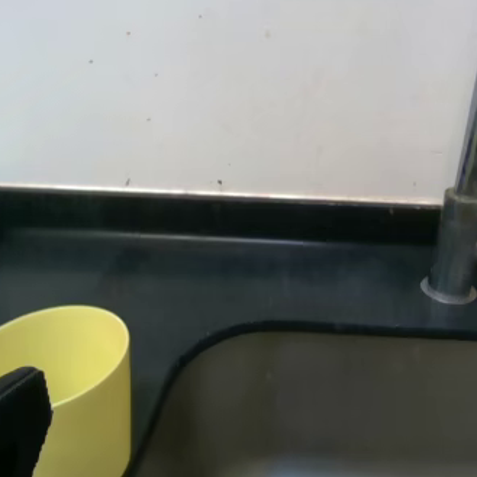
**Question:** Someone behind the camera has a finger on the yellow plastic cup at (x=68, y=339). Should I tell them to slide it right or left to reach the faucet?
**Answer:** right

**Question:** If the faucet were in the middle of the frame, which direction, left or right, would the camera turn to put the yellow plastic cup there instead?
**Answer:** left

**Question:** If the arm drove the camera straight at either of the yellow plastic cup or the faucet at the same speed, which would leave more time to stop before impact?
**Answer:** the faucet

